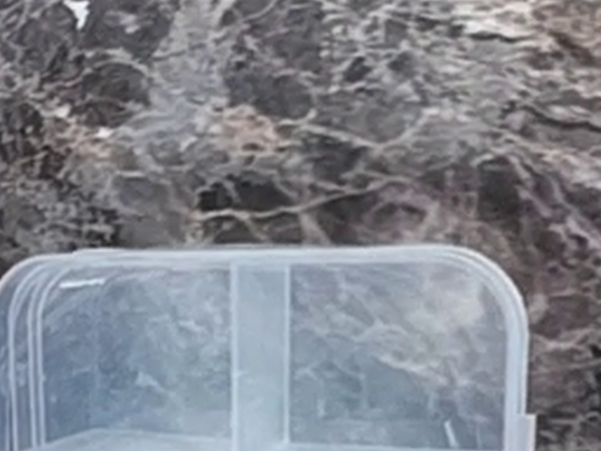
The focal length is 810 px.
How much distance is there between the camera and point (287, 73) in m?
0.113

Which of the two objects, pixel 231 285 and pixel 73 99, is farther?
pixel 73 99

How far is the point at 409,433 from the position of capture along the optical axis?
95 mm

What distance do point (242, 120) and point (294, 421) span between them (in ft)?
0.140

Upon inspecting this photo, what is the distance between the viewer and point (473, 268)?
3.87 inches

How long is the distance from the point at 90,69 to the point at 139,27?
10 mm

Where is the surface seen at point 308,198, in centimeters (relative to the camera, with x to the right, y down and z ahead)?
(0.1, -0.4, 11.1)

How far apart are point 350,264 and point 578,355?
0.032m

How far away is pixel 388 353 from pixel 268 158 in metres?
0.033

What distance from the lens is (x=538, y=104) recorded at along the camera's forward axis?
0.103 meters

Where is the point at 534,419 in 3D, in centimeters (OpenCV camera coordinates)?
(3.0, 2.5, 9.9)

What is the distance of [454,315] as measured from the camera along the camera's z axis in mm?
96

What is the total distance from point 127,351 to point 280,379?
0.021 metres

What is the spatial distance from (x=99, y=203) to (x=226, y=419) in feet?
0.129

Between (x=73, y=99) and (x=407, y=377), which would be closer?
(x=407, y=377)

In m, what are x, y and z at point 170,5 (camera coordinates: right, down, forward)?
(-0.020, -0.033, 0.119)

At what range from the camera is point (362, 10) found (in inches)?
4.36

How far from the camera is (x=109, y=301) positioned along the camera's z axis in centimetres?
10.6

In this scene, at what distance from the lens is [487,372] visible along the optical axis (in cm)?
9.5

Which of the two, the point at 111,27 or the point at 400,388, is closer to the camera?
the point at 400,388

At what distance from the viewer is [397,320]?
96 mm
